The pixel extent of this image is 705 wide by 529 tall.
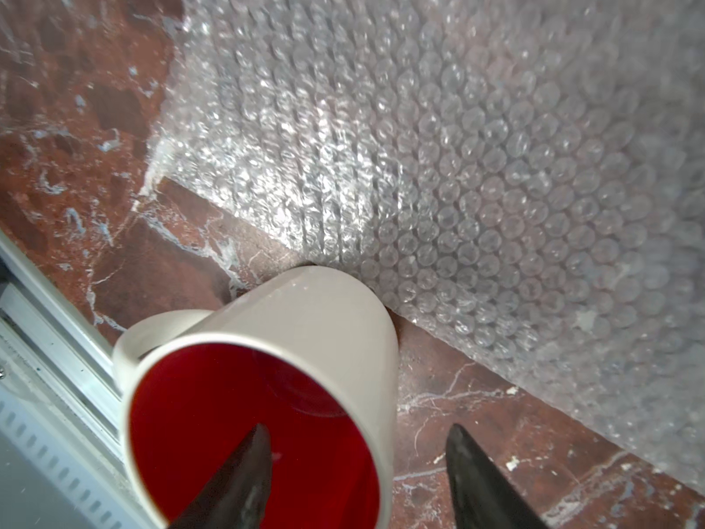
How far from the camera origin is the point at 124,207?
6.72 inches

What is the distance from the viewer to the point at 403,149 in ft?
0.439

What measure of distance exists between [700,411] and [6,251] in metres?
0.395

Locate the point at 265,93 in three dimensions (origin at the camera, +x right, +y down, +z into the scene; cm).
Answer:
(-4.1, -7.5, 14.1)

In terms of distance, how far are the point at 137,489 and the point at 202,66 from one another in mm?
165

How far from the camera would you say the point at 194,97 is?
0.148m

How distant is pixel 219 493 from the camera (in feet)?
0.218

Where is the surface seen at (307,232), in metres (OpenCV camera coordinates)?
(-0.023, -0.015, 0.152)

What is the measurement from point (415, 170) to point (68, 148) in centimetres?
19.4

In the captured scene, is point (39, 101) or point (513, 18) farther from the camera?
point (39, 101)

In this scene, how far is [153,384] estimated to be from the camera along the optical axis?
3.86 inches

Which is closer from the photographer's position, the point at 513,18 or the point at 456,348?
the point at 513,18

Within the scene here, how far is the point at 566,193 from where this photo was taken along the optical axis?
4.95 inches

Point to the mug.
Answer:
(307, 321)

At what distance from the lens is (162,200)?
0.165 metres

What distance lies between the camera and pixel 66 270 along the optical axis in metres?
0.189

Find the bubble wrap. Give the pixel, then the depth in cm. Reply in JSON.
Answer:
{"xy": [490, 184], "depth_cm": 13.0}

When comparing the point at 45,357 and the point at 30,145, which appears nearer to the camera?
the point at 30,145

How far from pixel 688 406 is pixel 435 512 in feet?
0.444
